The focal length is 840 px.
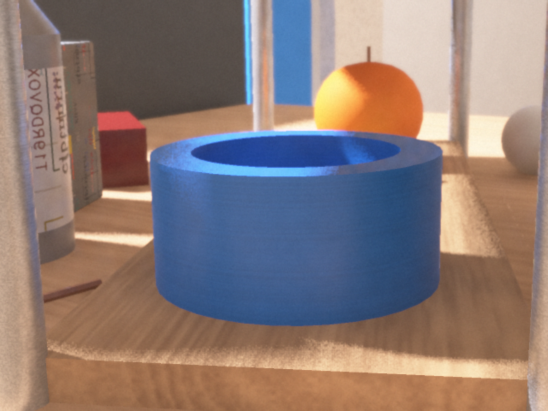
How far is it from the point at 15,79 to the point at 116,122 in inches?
14.59

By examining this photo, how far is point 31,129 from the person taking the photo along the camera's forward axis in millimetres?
372

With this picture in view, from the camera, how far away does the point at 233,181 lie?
25.8 cm

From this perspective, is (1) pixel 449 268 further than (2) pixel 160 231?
Yes

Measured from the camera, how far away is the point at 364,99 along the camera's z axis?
1.684 ft

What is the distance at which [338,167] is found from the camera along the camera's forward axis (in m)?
0.267

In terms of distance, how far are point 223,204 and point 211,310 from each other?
36 mm

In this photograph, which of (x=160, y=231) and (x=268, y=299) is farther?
(x=160, y=231)

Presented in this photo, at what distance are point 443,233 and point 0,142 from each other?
212 mm

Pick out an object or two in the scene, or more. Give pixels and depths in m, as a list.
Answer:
- block (122,151): 0.554 m

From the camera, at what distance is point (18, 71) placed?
0.223m

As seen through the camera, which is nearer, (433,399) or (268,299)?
(433,399)

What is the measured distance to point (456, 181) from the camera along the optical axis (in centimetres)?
48.4

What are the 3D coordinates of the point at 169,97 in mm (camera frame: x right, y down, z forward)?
(-123, -128, 988)

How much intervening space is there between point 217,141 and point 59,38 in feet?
0.367

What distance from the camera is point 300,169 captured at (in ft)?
0.870

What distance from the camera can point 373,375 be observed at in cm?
22.9

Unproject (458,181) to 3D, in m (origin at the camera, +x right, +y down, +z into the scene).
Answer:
(0.107, -0.014, 0.486)
